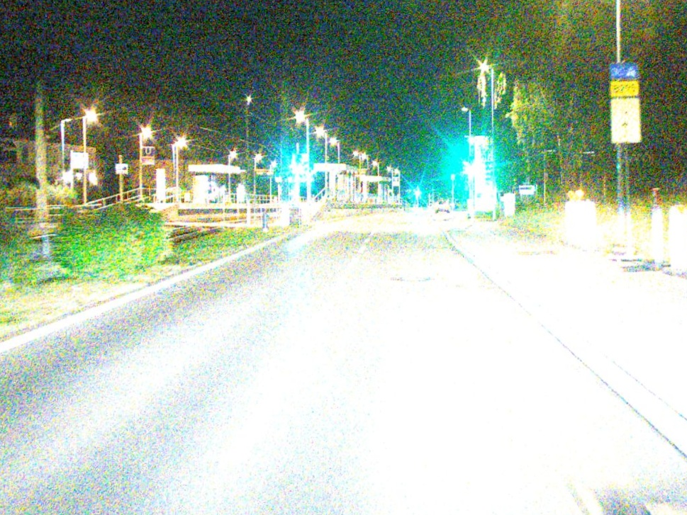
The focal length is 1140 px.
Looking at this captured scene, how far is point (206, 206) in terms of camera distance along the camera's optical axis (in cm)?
7640

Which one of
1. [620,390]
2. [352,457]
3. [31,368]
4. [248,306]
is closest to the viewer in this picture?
[352,457]

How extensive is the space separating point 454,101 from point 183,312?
6214 cm

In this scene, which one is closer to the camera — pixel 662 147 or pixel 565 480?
pixel 565 480

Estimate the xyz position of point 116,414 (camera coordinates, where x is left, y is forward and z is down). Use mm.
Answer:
(1603, 8350, 1055)

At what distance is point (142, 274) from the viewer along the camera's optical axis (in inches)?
829

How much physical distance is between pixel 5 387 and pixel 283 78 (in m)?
38.9

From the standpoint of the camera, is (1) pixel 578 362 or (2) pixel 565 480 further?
(1) pixel 578 362

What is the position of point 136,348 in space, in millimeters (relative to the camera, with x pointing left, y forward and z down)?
(2111, 11997, 883)

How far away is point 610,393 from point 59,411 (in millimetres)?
4279

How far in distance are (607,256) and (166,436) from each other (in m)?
20.5

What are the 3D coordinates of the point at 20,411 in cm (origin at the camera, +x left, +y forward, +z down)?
(230, 843, 104)

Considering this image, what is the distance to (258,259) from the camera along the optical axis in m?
27.9

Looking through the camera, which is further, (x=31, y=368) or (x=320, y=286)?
(x=320, y=286)

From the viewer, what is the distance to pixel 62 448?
23.8 feet

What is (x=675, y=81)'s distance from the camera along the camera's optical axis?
44296mm

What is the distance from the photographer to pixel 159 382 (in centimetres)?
967

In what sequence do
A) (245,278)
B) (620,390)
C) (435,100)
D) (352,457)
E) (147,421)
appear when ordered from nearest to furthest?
(352,457) < (147,421) < (620,390) < (245,278) < (435,100)

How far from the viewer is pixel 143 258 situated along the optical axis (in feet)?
71.7

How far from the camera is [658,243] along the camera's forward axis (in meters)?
21.3

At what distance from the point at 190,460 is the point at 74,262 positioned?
12.6m

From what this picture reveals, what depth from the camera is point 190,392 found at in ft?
30.5

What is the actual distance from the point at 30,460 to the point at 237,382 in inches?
117
